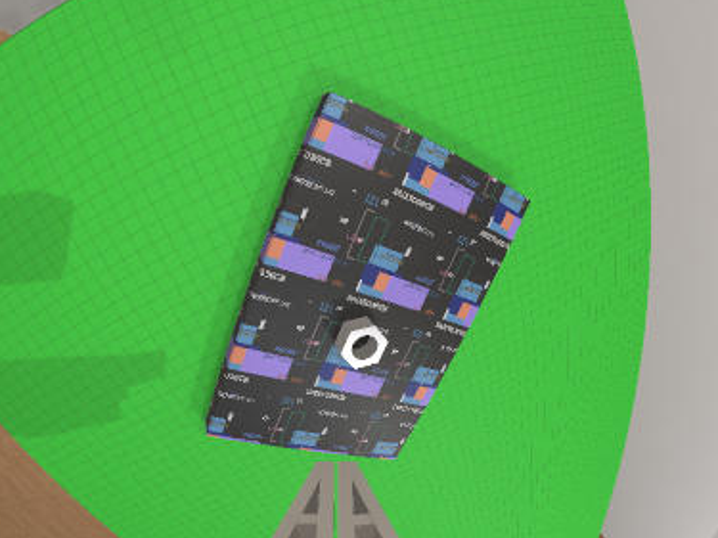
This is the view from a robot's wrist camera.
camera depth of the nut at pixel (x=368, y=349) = 25.7 cm
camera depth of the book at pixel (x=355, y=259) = 24.1 cm
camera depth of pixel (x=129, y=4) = 16.9 cm
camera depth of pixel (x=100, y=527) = 120.1 cm
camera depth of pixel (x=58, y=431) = 22.1 cm
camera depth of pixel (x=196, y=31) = 18.7 cm
